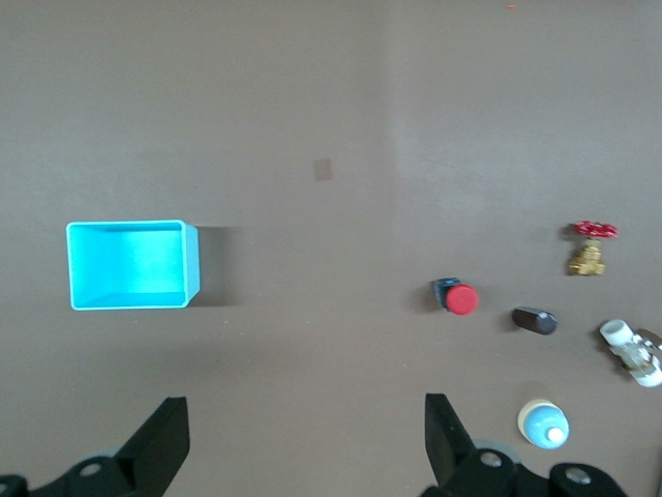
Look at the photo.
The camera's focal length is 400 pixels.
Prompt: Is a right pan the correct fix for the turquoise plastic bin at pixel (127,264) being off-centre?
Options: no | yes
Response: no

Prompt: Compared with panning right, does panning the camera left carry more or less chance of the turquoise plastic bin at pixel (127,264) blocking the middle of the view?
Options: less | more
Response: more

